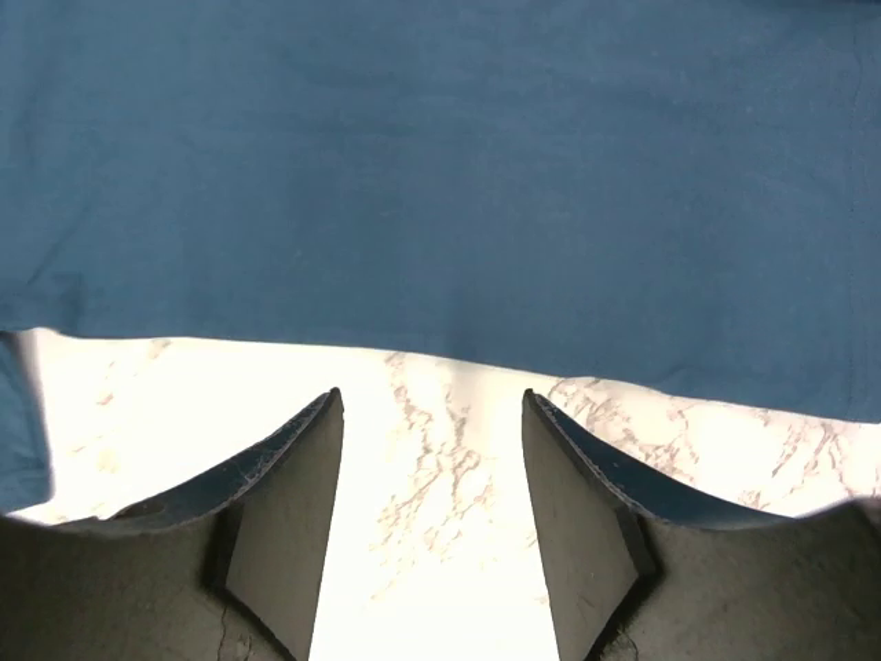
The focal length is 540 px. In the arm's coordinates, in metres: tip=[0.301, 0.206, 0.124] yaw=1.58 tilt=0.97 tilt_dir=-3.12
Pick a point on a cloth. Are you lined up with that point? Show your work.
Cloth: at (625, 192)
Going straight down, the gripper lands at: (438, 398)
Offset right in the picture ≈ 0.093 m
Offset up in the picture ≈ 0.099 m
Picture right, in the arm's axes = (cos(yaw), sin(yaw)) = (cos(1.58), sin(1.58)) = (-0.009, 1.000)
Picture up, in the arm's axes = (-sin(yaw), cos(yaw)) = (-1.000, -0.009)
Move = offset right × picture right + offset up × picture up = 0.093 × (-0.009, 1.000) + 0.099 × (-1.000, -0.009) = (-0.100, 0.092) m
Goal = tip + move = (0.301, 0.206) + (-0.100, 0.092) = (0.201, 0.298) m
Distance to move = √((-0.100)² + 0.092²) = 0.136 m
Lined up (within 0.02 m)? 0.136 ≥ 0.02, so no
